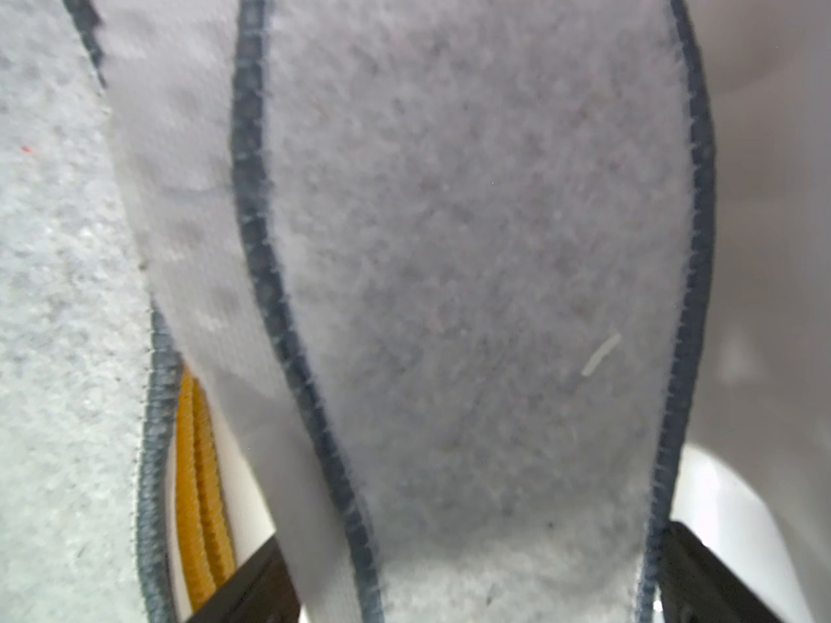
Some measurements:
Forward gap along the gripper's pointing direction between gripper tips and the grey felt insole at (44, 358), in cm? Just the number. 2.5
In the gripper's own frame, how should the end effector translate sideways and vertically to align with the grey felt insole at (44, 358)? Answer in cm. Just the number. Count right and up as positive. (-10.5, 2.9)
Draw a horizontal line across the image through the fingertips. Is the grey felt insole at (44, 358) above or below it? above
